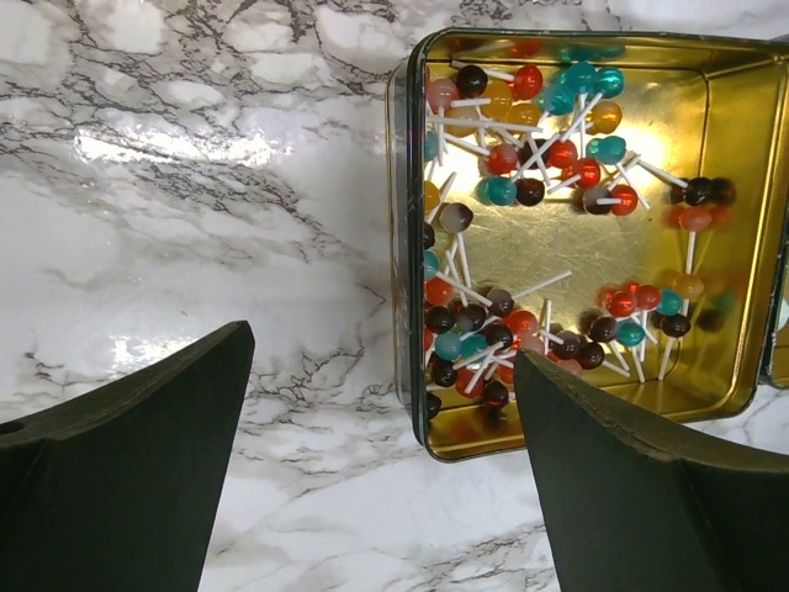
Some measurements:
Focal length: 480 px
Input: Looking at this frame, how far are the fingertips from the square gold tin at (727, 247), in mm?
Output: approximately 206 mm
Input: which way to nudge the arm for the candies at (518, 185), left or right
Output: right
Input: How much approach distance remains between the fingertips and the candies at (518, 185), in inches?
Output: approximately 4.2 in
